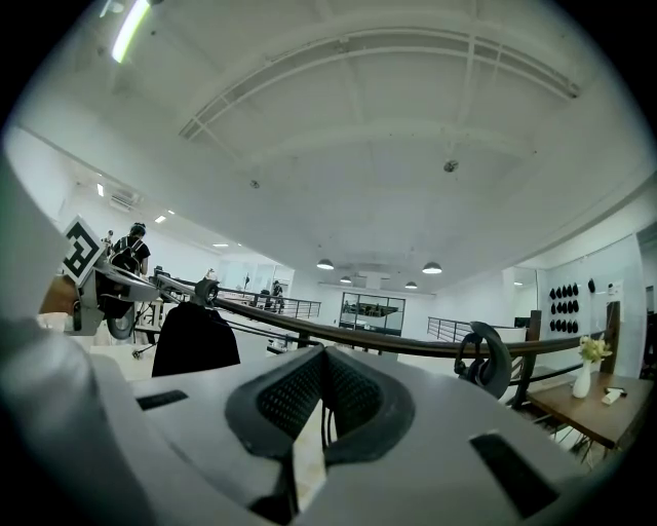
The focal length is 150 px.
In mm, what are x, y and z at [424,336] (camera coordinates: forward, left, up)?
(5713, -4118, -2834)

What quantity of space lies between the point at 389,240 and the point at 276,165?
3464 mm

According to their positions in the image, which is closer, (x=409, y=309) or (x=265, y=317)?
(x=265, y=317)

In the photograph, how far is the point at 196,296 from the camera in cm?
94.7

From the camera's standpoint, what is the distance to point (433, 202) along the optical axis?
2.65 metres

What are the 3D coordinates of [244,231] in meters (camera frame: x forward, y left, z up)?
(3.211, 1.883, 0.870)

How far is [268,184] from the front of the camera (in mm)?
2933

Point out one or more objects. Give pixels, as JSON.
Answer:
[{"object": "bag", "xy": [195, 338]}]

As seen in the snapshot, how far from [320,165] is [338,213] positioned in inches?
51.64

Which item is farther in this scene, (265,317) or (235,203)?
(235,203)

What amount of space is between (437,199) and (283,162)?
3.04 meters

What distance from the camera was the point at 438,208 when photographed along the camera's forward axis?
272.5 centimetres

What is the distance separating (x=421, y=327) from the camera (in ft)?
19.36

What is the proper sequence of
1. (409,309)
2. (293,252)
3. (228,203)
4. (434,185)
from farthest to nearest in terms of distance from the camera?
1. (409,309)
2. (293,252)
3. (228,203)
4. (434,185)

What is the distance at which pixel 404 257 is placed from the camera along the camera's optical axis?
493.4 cm

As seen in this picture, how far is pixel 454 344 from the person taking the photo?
60.4cm

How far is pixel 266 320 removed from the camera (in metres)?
0.92

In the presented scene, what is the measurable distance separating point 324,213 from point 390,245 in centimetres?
222.4
